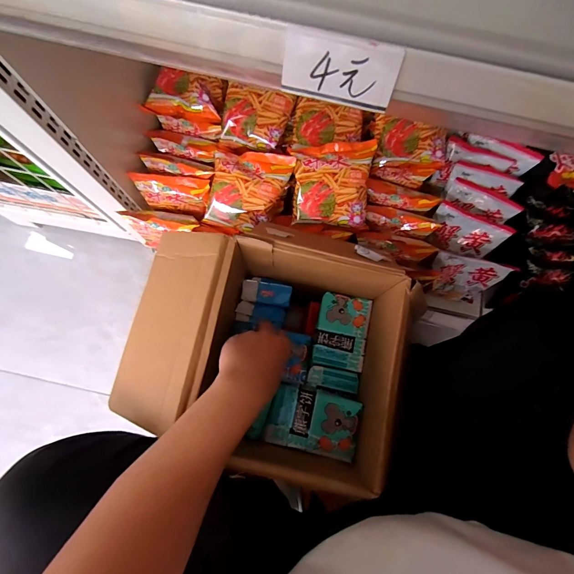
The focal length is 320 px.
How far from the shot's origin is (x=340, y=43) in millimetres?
205

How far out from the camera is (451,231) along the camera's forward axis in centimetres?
61.0

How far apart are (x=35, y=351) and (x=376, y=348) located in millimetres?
748

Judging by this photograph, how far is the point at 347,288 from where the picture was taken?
54.6cm

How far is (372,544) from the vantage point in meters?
0.313

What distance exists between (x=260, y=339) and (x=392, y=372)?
0.171m

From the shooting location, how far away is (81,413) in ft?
2.405

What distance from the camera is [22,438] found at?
2.201 feet

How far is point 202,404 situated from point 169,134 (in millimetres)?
520

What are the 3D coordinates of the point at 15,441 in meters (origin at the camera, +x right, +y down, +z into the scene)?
(-0.560, 0.319, 0.666)

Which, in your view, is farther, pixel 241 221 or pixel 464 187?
pixel 464 187

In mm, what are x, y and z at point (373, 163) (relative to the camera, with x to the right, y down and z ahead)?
(161, -229, 601)

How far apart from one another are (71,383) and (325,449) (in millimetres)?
614

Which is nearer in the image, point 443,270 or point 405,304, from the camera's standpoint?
point 405,304

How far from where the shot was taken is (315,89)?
0.227m

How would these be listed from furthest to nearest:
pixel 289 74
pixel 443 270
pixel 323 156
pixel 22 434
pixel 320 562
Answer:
pixel 22 434 > pixel 443 270 > pixel 323 156 > pixel 320 562 > pixel 289 74

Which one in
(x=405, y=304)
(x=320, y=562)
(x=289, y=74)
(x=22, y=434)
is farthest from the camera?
(x=22, y=434)

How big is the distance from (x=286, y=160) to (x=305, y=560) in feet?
1.708

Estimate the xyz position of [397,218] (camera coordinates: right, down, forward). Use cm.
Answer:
(19.6, -12.1, 57.7)

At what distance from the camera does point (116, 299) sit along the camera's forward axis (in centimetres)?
81.1

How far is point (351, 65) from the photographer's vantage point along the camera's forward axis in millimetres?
212

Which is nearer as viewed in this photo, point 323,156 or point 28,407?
point 323,156

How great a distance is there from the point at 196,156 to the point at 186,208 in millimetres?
99
